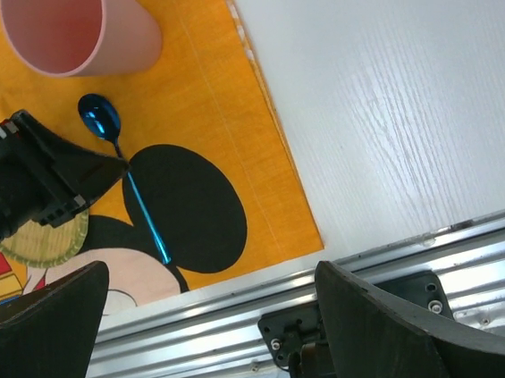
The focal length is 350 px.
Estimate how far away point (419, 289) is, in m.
0.357
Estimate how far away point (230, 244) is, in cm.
40.0
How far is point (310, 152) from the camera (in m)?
0.348
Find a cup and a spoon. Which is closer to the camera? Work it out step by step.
Cup: at (64, 37), depth ≈ 29.8 cm
Spoon: at (100, 116), depth ≈ 37.2 cm
Depths: 29.8 < 37.2
Closer: cup
